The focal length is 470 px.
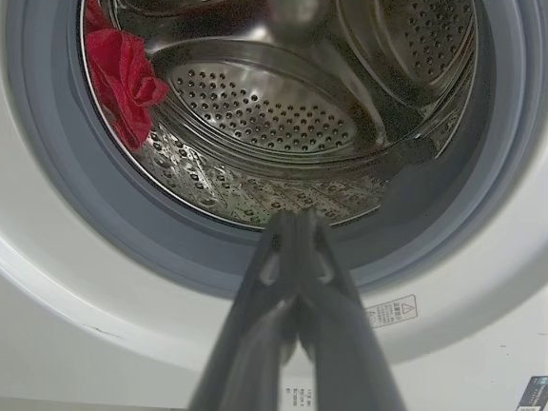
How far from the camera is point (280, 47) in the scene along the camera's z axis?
66.7 centimetres

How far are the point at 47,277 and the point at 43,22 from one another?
21.2 cm

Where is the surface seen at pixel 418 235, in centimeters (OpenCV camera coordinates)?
(11.0, 2.3, 35.3)

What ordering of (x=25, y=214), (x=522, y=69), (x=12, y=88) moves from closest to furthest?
(x=522, y=69), (x=12, y=88), (x=25, y=214)

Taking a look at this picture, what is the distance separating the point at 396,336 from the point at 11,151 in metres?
0.340

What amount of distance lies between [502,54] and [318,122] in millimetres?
472

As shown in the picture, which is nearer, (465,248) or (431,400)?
(465,248)

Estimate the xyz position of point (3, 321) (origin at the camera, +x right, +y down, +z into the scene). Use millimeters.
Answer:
(-236, 101, 423)

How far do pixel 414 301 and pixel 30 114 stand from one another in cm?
32.3

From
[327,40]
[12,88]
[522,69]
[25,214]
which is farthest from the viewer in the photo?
[327,40]

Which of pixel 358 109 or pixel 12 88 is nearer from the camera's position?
pixel 12 88

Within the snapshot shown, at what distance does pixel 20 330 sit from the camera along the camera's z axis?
0.428 meters

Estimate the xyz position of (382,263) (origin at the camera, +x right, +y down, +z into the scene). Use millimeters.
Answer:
(86, 46, 368)

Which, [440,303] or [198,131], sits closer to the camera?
[440,303]

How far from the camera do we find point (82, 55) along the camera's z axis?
385 mm

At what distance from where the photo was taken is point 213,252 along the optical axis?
1.353 ft

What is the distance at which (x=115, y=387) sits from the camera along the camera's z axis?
0.460 meters

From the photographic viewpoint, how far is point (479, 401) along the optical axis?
0.424 metres

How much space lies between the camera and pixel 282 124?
2.431 ft

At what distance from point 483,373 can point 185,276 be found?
0.273 m

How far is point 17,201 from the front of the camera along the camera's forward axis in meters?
0.373

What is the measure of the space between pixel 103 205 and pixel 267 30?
39.9cm

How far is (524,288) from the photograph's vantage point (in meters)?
0.354
